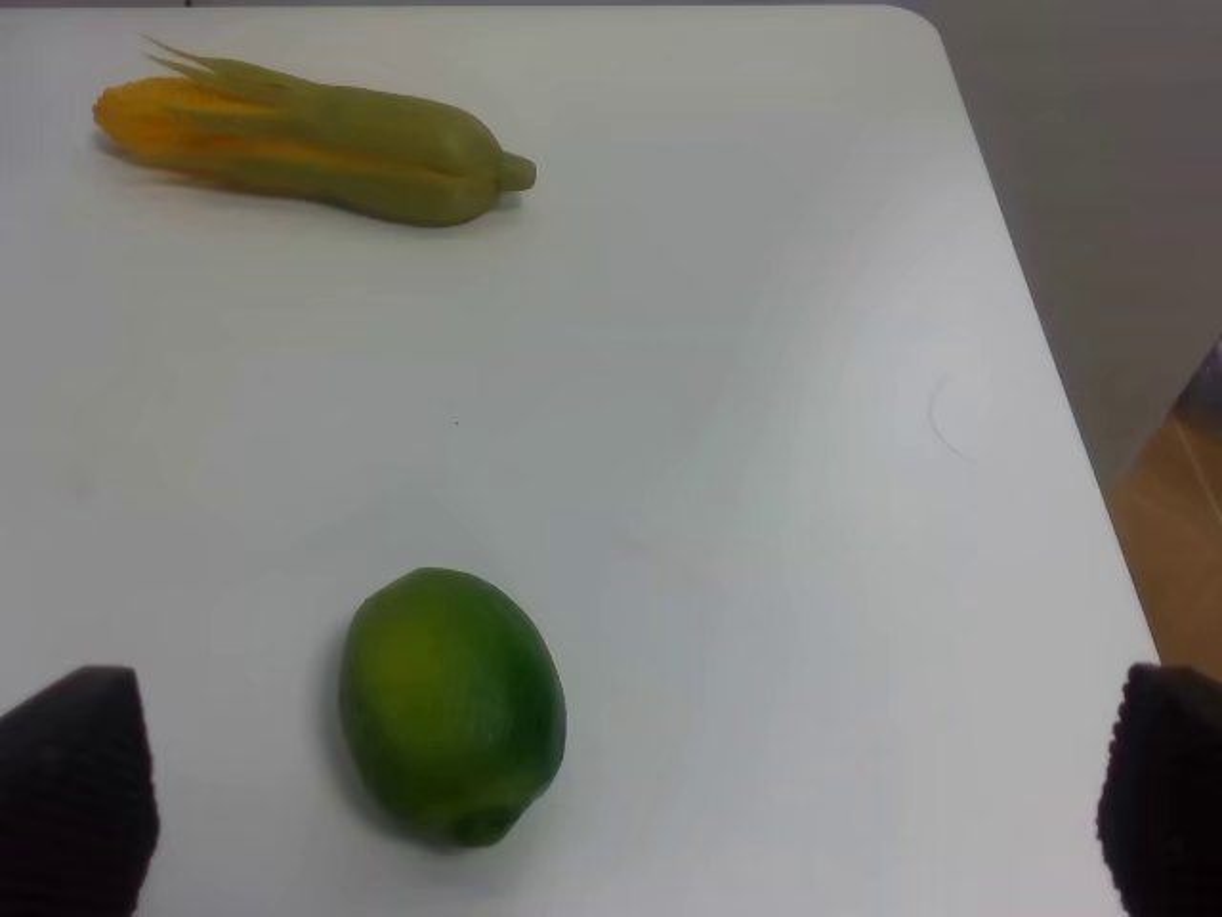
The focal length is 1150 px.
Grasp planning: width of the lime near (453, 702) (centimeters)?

6.2

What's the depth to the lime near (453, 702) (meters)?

0.319

